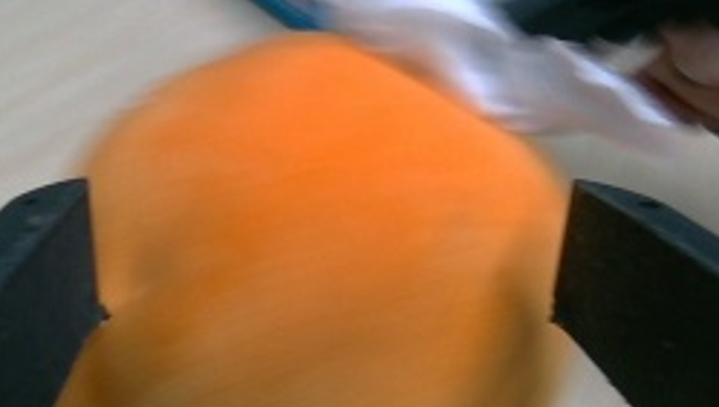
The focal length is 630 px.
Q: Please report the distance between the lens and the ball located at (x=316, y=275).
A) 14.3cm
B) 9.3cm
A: B)
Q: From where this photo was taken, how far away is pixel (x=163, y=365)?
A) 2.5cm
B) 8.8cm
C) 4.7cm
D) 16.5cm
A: B)
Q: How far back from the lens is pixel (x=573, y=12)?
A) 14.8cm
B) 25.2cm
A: A)
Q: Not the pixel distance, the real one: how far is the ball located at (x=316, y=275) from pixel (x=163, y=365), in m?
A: 0.026m
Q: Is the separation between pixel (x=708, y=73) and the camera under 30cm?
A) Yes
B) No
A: A)
